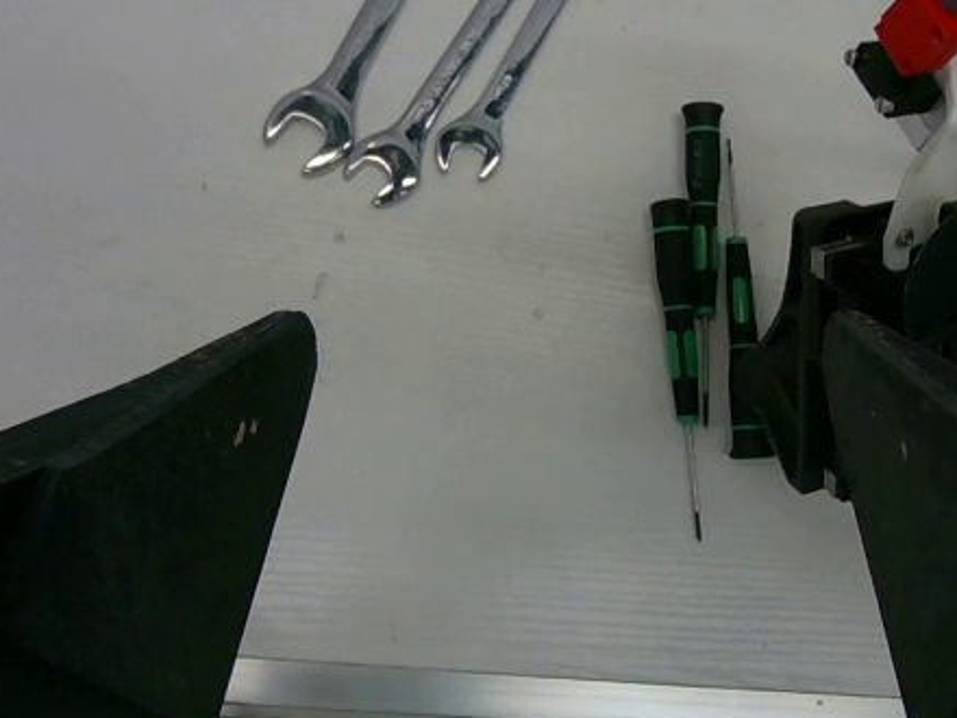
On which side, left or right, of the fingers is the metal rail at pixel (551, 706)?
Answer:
left
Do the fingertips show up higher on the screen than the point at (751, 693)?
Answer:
yes
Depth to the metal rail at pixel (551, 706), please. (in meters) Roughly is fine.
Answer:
0.34
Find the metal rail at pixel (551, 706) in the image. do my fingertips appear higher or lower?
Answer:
higher
